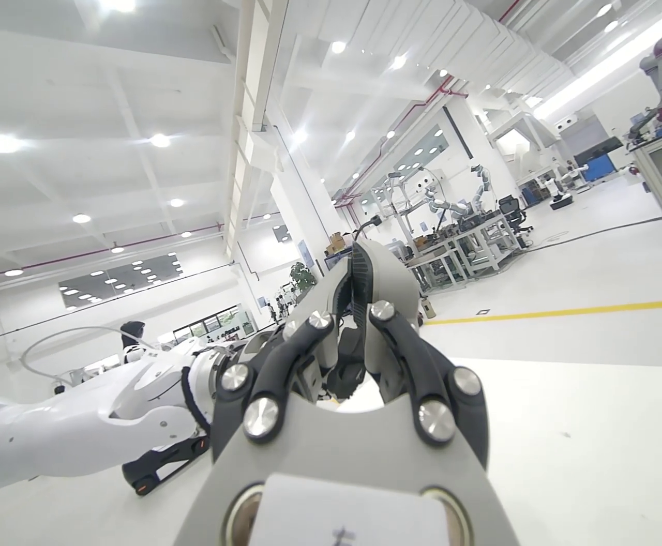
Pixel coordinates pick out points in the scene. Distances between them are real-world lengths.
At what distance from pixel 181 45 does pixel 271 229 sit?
4478 millimetres

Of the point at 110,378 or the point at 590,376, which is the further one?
the point at 590,376

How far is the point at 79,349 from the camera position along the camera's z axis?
506.7 centimetres

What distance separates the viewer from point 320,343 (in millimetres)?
81

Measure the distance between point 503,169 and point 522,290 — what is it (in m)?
4.166

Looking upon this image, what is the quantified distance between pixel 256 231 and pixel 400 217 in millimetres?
4727

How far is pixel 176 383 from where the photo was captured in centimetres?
24.7

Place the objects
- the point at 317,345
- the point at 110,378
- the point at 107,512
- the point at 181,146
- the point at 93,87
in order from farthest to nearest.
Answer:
the point at 181,146, the point at 93,87, the point at 107,512, the point at 110,378, the point at 317,345

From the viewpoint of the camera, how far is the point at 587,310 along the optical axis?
5.766ft

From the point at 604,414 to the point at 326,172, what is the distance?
698.6cm

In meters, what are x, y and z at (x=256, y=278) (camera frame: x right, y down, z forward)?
(-2.852, 0.693, 6.969)

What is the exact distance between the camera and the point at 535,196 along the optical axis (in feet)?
18.433

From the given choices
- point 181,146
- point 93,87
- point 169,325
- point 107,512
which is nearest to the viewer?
point 107,512

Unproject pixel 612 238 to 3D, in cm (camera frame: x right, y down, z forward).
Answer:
(319.5, -20.8, 282.1)

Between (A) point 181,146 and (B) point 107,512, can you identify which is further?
(A) point 181,146

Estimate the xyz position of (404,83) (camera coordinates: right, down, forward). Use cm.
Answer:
(113.5, -363.1, 485.2)

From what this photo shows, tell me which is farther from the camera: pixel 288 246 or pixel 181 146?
pixel 288 246

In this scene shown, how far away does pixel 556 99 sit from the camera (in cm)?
554.6

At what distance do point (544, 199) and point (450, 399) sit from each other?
7310 mm

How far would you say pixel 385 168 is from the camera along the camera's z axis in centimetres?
702.5

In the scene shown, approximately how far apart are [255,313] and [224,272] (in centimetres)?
166.5

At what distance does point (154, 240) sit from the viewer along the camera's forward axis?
677.7cm

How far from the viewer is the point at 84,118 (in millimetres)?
3682
